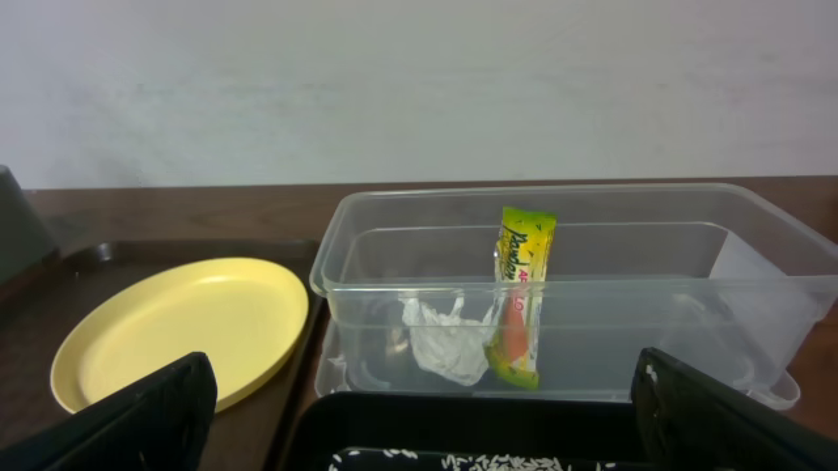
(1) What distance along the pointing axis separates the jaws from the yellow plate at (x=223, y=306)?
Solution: 24.7cm
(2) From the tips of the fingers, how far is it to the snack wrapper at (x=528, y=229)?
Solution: 25.0cm
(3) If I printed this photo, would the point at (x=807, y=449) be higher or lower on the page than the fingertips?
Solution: Lower
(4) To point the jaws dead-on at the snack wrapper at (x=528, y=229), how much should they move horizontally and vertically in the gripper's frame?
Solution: 8.5cm to the right, 6.1cm down
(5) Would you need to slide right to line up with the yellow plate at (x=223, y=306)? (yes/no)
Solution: No
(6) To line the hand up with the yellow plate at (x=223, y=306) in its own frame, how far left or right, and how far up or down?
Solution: 17.5cm to the left, 14.8cm down
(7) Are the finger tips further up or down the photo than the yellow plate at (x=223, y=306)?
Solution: Down
